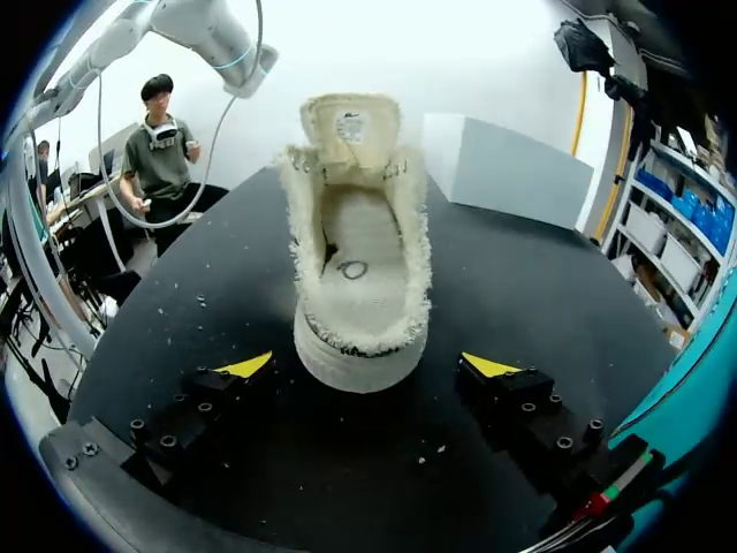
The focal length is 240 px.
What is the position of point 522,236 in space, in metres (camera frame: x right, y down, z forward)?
(0.215, -0.051, 0.291)

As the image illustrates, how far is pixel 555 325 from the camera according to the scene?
161mm

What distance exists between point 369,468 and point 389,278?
0.410 feet

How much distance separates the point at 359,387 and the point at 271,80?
1.717m

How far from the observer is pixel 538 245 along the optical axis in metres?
0.275

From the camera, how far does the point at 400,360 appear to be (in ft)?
0.362

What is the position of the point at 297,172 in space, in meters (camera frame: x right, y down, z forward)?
(-0.048, -0.068, 0.149)

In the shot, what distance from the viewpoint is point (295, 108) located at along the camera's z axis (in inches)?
48.53

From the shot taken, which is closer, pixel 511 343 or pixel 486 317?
pixel 511 343

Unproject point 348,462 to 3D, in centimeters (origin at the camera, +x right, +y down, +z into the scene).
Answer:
(-1.0, 8.8, 8.7)

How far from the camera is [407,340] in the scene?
9.4 cm

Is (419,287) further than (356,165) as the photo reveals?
No

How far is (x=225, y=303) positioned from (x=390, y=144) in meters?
0.179

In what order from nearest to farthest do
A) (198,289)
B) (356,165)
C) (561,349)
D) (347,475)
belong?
(347,475)
(561,349)
(198,289)
(356,165)

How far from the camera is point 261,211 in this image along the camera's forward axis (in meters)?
0.286

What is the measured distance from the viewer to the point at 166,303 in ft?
0.485

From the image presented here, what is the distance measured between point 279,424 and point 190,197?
1.506 meters

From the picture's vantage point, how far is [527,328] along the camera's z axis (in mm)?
158

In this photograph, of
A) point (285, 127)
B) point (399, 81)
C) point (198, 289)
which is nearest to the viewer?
point (198, 289)

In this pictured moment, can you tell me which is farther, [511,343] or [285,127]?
[285,127]

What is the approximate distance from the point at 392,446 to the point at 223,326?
127 millimetres

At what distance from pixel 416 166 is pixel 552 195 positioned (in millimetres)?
350

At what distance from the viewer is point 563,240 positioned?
0.307 m
